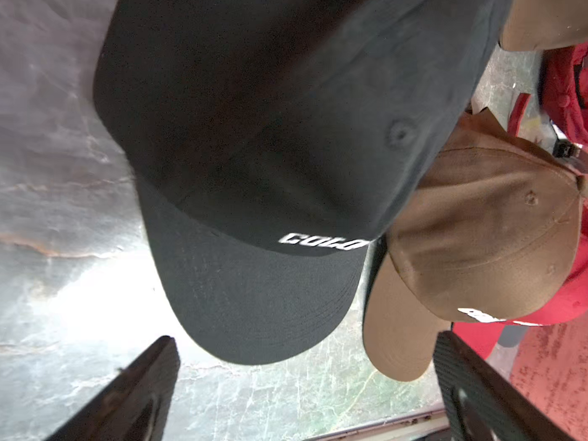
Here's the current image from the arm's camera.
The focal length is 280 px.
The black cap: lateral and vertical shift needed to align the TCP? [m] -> Aiming the tool tip at the black cap without moving forward requires 0.009 m right and 0.081 m up.
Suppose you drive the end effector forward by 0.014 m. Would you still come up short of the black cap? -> yes
